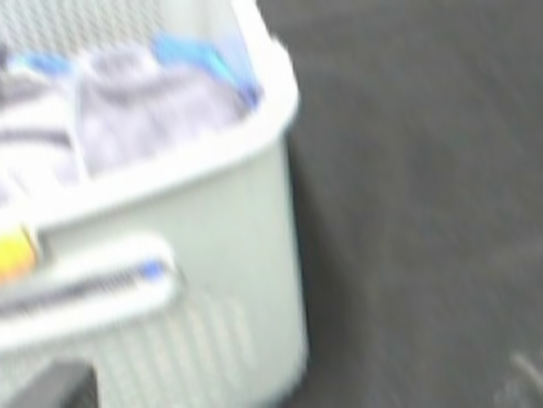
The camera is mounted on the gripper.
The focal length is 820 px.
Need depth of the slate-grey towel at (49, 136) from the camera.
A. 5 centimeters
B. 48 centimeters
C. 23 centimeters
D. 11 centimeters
B.
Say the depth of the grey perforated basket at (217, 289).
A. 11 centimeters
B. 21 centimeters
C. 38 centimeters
C.
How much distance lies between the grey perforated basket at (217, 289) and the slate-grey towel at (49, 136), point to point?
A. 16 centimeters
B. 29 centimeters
A.
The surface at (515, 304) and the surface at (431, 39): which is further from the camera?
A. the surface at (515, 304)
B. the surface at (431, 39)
B.
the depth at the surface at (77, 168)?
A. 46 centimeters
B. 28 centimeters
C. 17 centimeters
A.
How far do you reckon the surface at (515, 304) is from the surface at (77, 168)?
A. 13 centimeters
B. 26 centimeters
B.
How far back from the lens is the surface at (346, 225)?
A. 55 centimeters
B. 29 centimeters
A.
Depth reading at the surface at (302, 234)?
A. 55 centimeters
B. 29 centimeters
A.
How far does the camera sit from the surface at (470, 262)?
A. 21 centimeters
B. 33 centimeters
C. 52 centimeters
C.
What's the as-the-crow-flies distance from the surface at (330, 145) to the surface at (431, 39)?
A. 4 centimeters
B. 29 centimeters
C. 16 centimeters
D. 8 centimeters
C.
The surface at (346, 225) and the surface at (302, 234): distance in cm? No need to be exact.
3 centimeters.
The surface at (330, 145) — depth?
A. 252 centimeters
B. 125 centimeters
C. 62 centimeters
C.
